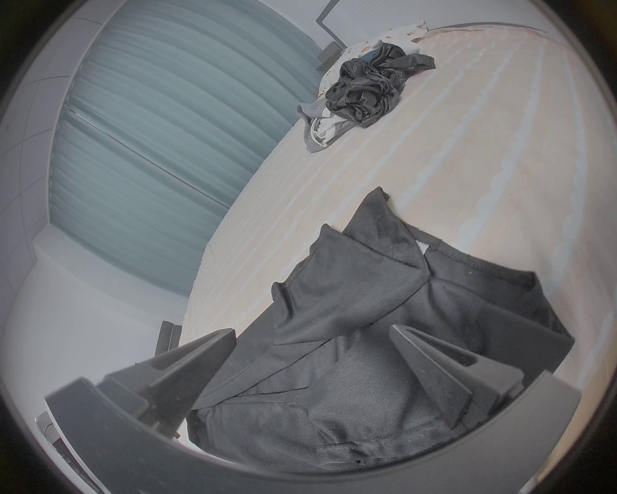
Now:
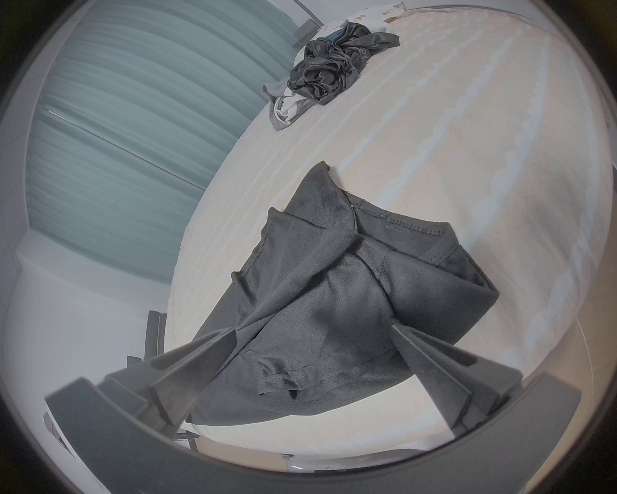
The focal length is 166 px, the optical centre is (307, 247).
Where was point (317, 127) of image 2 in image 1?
[363, 150]
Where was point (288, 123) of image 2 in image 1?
[325, 146]
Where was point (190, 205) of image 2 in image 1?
[213, 222]
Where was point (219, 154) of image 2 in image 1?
[244, 174]
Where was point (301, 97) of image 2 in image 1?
[340, 119]
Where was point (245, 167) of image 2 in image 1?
[276, 188]
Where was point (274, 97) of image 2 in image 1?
[309, 118]
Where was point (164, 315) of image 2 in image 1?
[178, 327]
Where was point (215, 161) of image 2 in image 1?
[240, 180]
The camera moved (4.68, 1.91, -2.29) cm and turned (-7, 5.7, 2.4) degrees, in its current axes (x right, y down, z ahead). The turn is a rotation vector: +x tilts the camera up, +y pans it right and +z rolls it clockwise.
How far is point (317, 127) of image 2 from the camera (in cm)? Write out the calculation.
Match in image 1: (363, 150)
Lens distortion: too large to triangulate
Depth by eye ~ 26.9 cm
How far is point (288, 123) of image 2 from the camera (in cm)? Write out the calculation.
Match in image 1: (325, 146)
Lens distortion: too large to triangulate
Depth by eye ~ 37.3 cm
